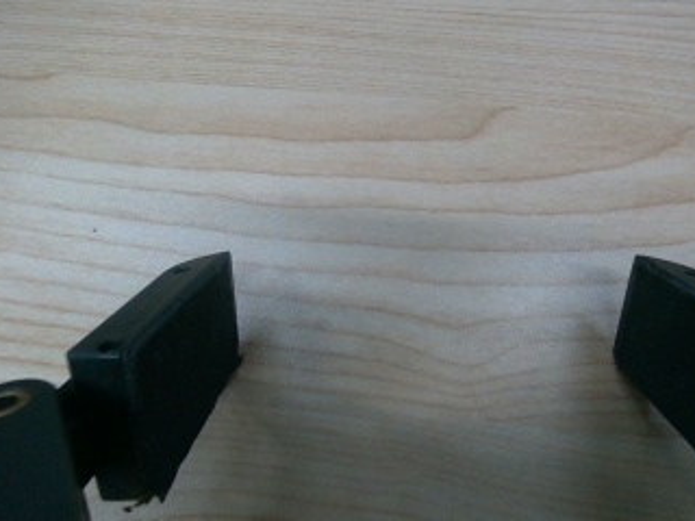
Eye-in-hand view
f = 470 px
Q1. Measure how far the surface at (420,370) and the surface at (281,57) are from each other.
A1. About 10.3 cm.

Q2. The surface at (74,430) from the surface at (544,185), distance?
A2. Around 11.0 cm, point to point.

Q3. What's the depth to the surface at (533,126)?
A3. Maybe 12.7 cm.

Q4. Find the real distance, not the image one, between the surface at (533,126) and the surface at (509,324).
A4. ~5.9 cm

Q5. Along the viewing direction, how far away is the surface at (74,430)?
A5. Maybe 6.1 cm.

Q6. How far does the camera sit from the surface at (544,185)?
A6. Close to 11.8 cm.

